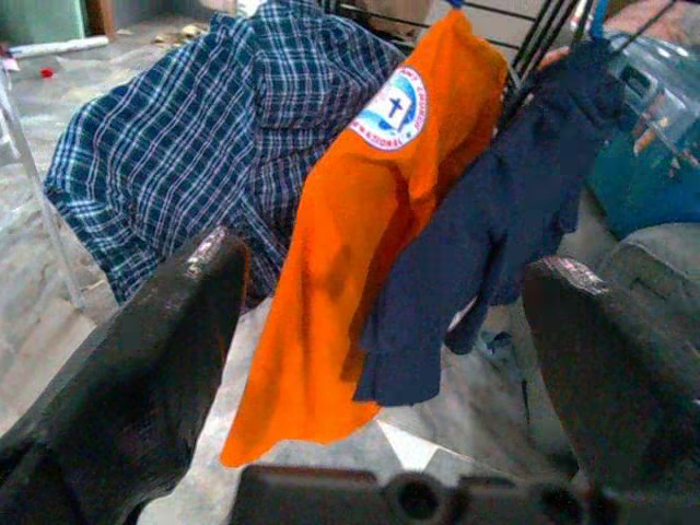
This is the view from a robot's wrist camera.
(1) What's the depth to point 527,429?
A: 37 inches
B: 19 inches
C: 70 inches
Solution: A
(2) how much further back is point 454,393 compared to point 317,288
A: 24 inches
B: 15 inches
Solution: A
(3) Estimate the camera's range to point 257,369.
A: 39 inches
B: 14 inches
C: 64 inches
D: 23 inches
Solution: B
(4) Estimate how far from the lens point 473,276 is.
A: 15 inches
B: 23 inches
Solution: A
